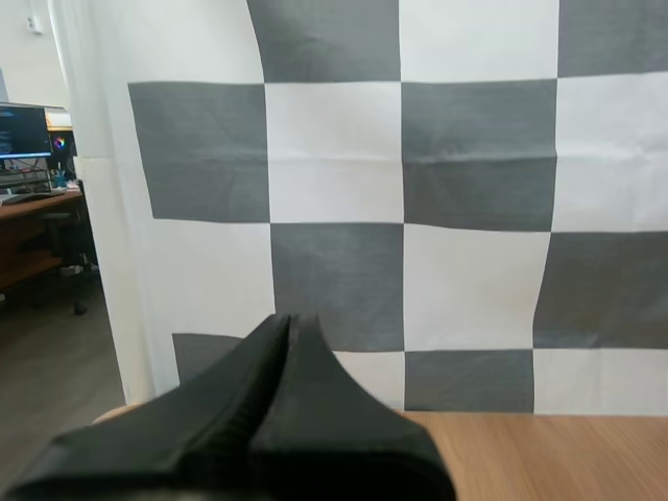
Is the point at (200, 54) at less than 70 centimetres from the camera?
yes
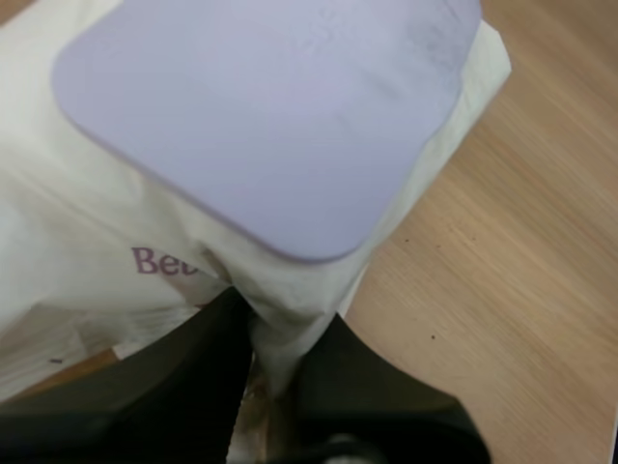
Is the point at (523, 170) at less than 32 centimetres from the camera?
yes
